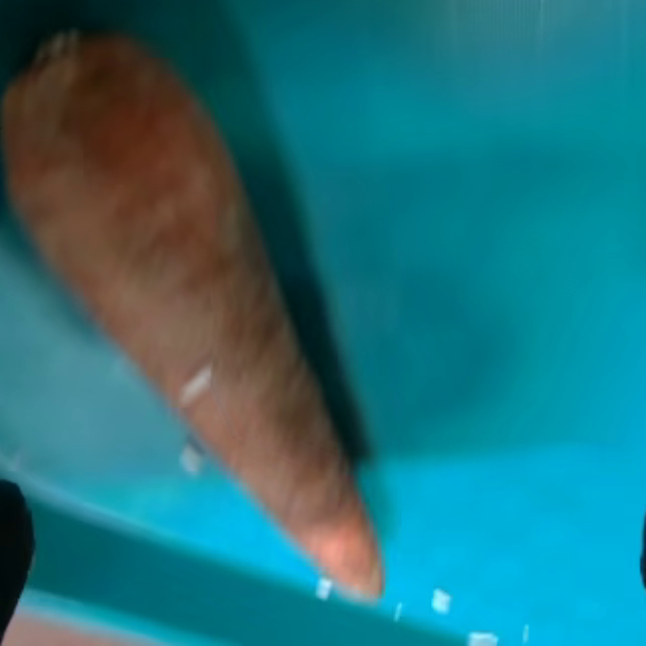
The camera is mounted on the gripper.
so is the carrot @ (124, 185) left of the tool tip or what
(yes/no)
Yes
